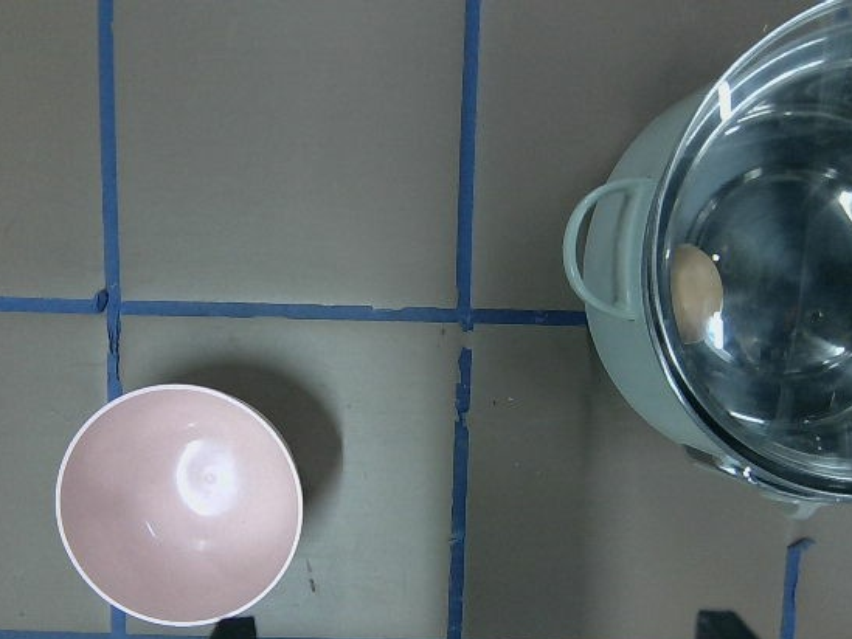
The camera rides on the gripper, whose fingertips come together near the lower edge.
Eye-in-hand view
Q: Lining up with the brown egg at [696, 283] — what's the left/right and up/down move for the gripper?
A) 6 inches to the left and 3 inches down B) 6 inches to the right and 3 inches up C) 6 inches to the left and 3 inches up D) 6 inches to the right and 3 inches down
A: B
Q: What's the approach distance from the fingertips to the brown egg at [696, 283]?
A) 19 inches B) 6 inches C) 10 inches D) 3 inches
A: C
